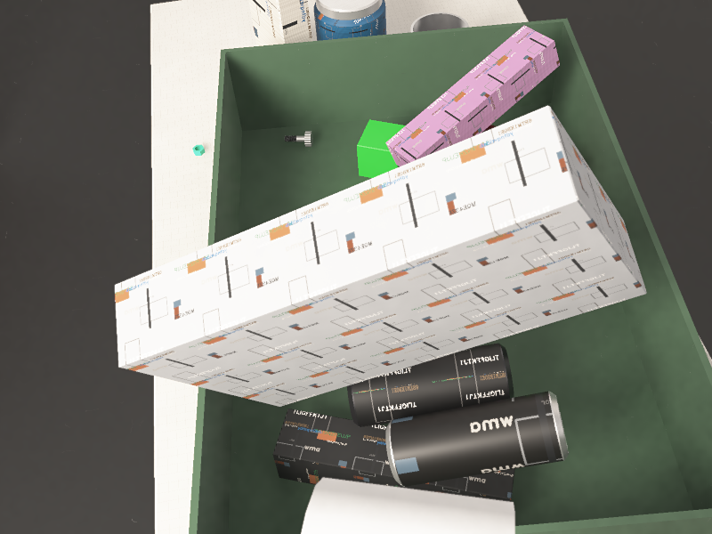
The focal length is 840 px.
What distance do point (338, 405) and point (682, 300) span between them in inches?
12.43

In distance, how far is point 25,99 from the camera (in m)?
2.540

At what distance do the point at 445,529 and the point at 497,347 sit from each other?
414 millimetres

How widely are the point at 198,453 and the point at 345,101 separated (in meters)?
0.536

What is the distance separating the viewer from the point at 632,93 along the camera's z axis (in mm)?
2390

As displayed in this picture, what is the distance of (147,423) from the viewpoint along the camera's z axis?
1.773 meters

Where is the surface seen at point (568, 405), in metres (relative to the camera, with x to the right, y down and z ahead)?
(0.194, 0.127, 0.765)

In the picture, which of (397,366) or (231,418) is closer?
(397,366)

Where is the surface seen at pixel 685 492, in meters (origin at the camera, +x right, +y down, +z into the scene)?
(0.278, 0.190, 0.704)

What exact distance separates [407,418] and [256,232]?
228 millimetres

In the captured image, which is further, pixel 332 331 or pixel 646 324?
pixel 646 324

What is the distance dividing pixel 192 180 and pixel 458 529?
2.539 ft

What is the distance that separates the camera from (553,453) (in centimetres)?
62.0

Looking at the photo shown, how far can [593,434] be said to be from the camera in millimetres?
744

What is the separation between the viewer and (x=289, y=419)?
72.2 centimetres

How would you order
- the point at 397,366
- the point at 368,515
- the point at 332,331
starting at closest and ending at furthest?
the point at 368,515 → the point at 332,331 → the point at 397,366

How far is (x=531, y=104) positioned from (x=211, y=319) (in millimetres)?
661

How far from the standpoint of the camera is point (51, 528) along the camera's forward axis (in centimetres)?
163.2

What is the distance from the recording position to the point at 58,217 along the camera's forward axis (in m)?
2.196

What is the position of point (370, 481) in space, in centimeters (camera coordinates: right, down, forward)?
(1.2, 17.9, 69.8)

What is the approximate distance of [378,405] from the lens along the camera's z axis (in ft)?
2.233

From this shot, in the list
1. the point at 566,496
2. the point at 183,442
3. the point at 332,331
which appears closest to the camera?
the point at 332,331
